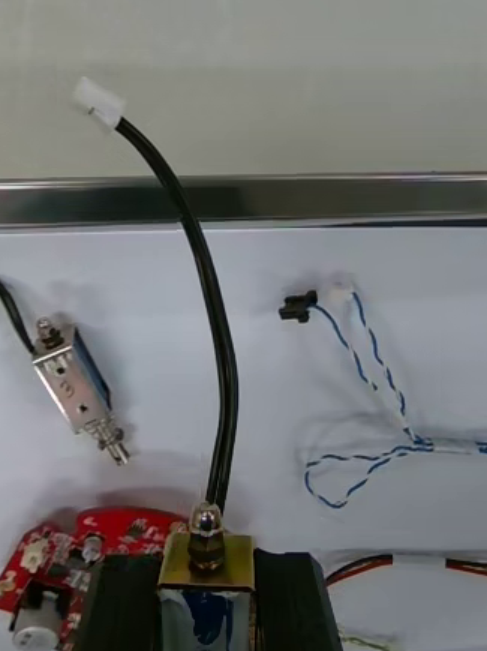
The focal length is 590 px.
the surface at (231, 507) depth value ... 0.227 metres
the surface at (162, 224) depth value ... 0.150 metres
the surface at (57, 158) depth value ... 0.167 metres
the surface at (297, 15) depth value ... 0.165 metres
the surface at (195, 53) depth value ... 0.164 metres
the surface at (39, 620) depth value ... 0.206 metres
